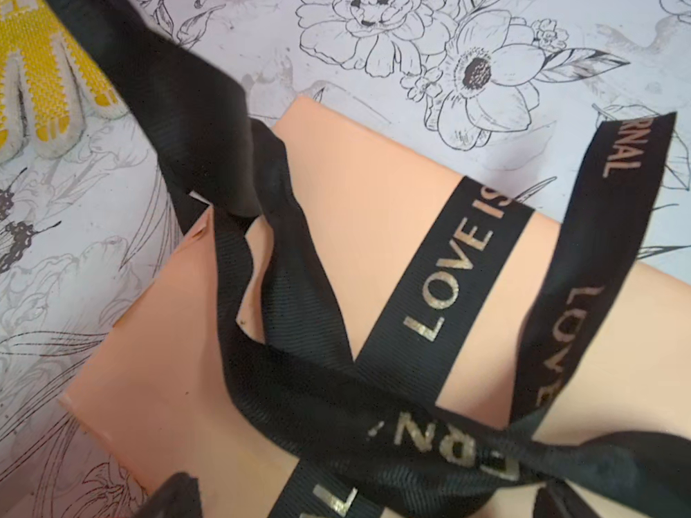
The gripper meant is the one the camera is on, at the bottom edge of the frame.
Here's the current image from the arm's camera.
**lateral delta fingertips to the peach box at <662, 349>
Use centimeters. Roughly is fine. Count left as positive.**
-8

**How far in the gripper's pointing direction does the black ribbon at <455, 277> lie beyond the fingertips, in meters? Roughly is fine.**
0.06

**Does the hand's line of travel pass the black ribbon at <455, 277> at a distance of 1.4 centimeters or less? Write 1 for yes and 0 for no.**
0

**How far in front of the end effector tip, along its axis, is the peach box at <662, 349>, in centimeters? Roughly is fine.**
3

